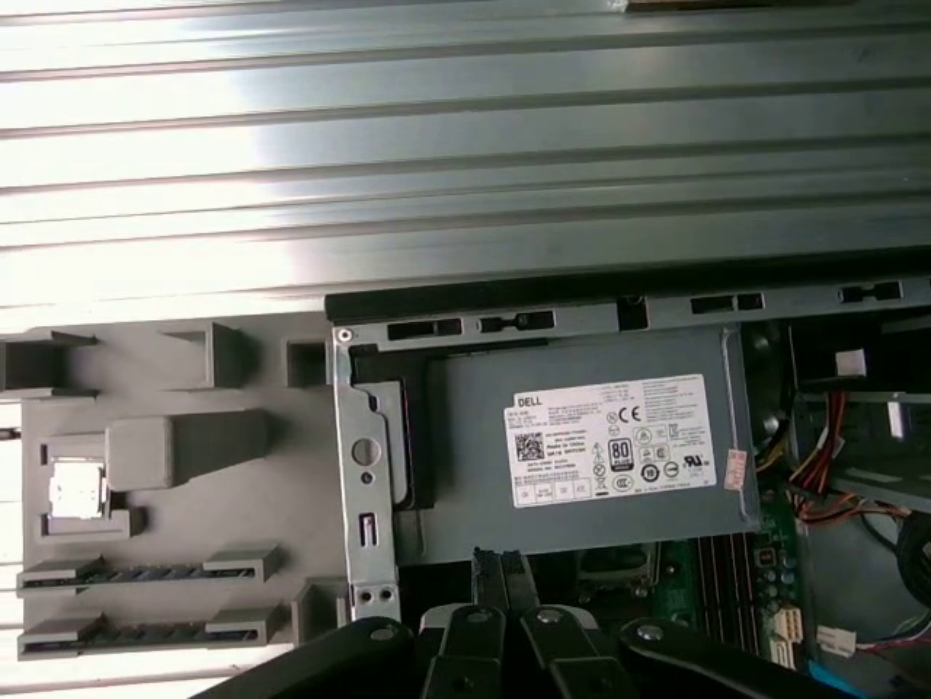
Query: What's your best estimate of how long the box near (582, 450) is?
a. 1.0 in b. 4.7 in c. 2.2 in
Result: b.
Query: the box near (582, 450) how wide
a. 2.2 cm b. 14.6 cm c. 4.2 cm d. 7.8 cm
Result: d.
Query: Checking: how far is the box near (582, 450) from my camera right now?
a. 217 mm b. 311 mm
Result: a.
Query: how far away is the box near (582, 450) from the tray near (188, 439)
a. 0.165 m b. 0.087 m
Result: a.
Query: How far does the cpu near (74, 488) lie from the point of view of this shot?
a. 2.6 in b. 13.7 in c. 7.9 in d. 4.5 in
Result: b.
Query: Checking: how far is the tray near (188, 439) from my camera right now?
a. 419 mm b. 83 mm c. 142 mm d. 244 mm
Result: d.
